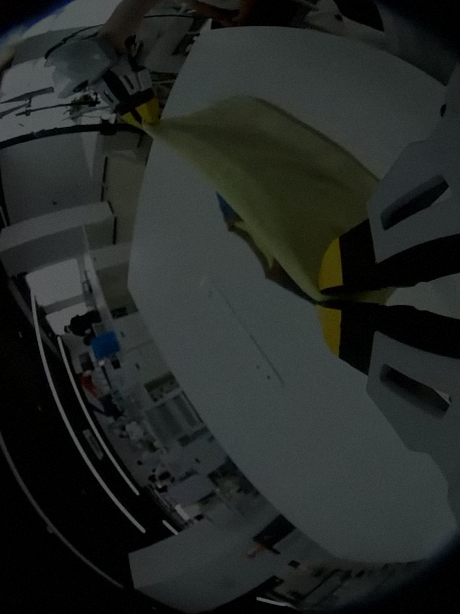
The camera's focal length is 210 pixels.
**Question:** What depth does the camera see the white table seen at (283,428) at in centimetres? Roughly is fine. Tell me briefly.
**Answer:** Close to 45 cm.

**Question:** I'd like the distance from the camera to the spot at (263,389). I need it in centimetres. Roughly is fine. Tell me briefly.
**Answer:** Somewhere near 46 cm.

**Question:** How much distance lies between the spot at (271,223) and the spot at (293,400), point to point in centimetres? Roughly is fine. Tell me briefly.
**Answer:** Best guess: 38 cm.

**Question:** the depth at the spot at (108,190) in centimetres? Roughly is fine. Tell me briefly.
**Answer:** Maybe 351 cm.

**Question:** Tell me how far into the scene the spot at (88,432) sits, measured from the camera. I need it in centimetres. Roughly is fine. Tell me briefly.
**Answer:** Maybe 433 cm.

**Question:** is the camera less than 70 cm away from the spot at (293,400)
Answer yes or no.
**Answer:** Yes

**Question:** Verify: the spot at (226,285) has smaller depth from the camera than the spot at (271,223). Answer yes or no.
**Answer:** No

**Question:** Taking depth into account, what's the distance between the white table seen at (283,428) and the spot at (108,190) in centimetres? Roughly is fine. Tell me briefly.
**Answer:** 494 cm

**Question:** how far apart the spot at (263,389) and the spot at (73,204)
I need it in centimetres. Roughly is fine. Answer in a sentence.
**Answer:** The distance is about 533 cm.

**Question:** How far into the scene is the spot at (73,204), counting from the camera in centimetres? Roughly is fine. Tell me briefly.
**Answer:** About 347 cm.

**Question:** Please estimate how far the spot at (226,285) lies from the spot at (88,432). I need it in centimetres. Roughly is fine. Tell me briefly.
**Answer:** roughly 672 cm

